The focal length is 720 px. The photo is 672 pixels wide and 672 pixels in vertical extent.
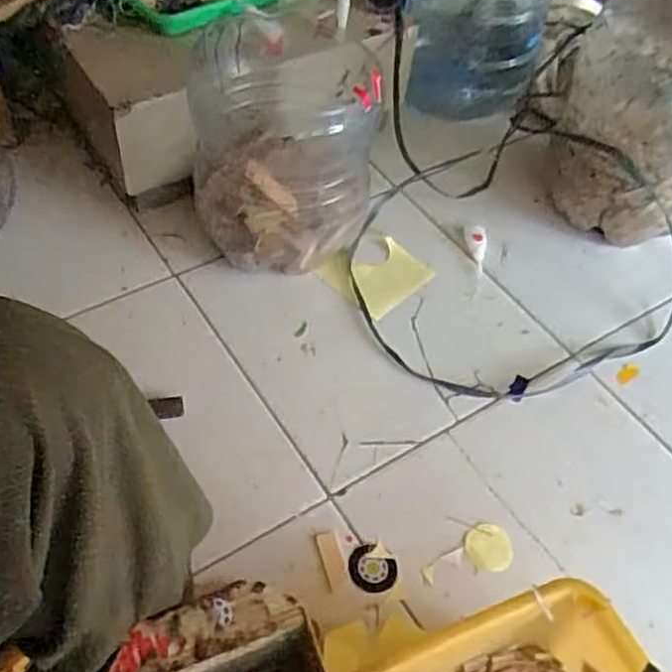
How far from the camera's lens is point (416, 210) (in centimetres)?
111.0

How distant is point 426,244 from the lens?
3.537 feet

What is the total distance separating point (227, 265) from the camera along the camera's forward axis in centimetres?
100.9

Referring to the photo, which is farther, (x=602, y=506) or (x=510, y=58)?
(x=510, y=58)

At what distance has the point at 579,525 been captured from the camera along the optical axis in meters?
0.83

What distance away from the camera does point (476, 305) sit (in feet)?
3.33

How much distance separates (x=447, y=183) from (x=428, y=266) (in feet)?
0.56

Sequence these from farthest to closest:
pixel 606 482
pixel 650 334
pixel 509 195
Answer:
pixel 509 195, pixel 650 334, pixel 606 482

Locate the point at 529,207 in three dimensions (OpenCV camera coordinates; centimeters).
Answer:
(29.5, -19.6, 111.5)

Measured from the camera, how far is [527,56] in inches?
47.00

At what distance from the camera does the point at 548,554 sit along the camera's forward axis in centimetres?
80.4

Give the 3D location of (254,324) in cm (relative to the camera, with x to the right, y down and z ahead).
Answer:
(-10.9, -1.6, 96.5)

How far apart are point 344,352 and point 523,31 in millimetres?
647

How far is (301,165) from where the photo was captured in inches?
34.52

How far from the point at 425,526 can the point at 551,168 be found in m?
0.59

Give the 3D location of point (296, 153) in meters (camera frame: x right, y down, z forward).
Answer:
(-0.049, -0.221, 0.873)

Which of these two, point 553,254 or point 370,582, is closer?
point 370,582

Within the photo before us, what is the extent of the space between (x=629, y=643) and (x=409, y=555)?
23.6cm

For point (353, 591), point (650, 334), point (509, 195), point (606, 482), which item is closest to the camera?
point (353, 591)

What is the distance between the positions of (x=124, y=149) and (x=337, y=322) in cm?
38.6

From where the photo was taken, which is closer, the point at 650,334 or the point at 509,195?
the point at 650,334

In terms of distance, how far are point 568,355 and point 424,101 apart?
54.1cm

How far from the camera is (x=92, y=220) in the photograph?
3.599ft
